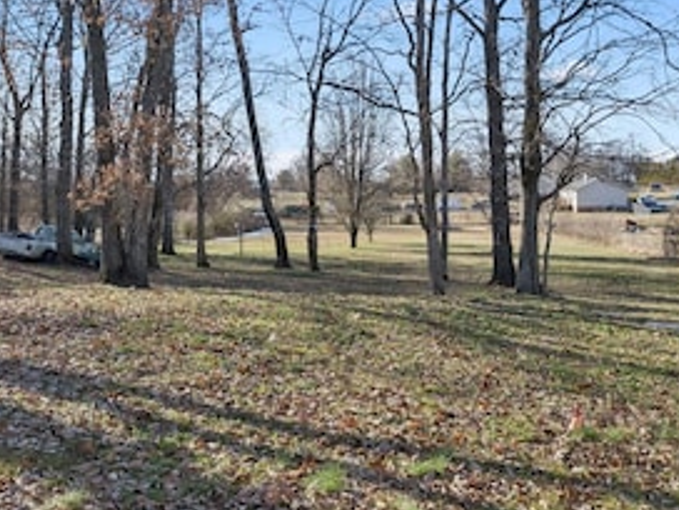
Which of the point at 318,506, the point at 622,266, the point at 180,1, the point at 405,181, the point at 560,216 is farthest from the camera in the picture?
the point at 560,216

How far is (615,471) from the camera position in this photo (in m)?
5.60

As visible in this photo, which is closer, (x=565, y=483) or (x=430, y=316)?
(x=565, y=483)

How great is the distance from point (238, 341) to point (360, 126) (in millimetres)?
36373

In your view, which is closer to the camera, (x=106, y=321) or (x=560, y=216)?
(x=106, y=321)

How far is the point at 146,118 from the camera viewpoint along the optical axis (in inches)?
596

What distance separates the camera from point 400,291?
21646 millimetres

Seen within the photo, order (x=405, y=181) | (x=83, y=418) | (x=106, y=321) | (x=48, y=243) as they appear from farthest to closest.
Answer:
(x=405, y=181) → (x=48, y=243) → (x=106, y=321) → (x=83, y=418)

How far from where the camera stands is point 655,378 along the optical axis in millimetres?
8726

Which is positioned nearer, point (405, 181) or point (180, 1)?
point (180, 1)

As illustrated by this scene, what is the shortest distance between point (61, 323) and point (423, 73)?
10.7 m

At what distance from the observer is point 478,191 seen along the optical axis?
3633cm

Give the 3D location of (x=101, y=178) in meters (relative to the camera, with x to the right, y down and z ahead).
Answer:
(-4.57, -1.51, 15.42)

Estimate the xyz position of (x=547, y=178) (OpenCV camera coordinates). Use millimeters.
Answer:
(5296, -1942, 19273)

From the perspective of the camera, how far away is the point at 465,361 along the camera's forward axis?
906cm

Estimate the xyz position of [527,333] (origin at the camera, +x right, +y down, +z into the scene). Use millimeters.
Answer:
(2746, 1121, 11184)

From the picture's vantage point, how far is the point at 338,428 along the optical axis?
21.3 ft

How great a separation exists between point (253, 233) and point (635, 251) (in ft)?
97.9

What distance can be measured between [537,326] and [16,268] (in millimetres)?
15814

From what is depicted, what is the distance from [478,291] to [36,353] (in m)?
12.6

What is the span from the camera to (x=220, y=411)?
22.5ft

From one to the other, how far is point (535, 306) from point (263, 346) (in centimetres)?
713

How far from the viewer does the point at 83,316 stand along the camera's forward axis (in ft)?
34.7
